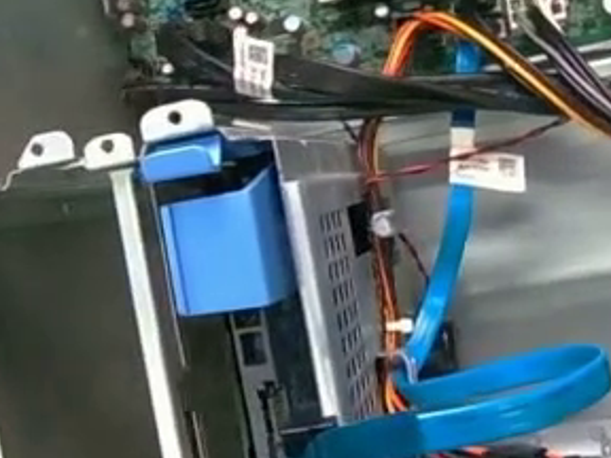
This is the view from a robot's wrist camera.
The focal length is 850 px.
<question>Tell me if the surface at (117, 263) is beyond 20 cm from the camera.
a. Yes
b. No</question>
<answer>a.</answer>
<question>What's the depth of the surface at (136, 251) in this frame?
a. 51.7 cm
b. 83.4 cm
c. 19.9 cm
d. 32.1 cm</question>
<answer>c.</answer>
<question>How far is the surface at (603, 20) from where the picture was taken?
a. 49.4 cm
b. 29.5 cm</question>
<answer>b.</answer>
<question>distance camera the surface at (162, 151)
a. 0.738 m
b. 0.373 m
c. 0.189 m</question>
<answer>c.</answer>
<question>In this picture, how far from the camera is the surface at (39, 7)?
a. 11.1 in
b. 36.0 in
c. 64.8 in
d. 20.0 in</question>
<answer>a.</answer>
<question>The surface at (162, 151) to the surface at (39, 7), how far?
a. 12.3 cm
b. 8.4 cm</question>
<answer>a.</answer>
